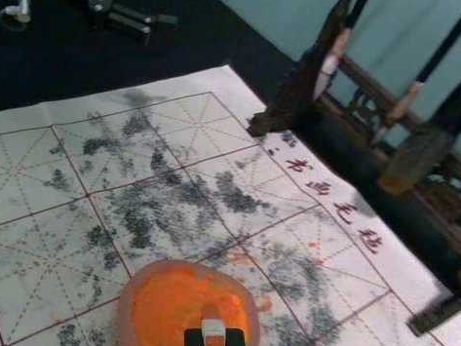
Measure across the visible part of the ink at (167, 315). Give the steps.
Actual size: about 10.1 cm
Opposite edges: (117, 325), (252, 299)
Size in pixels = sqrt((252 - 117)^2 + (325 - 299)^2) = 137 px
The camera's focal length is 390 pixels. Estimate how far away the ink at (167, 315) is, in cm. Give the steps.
Depth = focal length * actual size / size in pixels = 390 * 10.1 / 137 = 28.8 cm
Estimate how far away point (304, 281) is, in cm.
31.9
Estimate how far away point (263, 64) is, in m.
0.521
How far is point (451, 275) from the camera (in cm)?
34.9
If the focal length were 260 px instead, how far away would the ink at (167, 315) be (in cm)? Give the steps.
Depth = focal length * actual size / size in pixels = 260 * 10.1 / 137 = 19.2 cm
